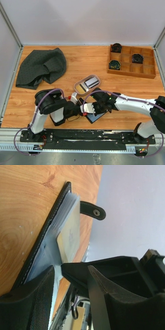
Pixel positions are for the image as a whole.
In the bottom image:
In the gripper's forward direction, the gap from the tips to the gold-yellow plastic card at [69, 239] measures 3.3 cm.
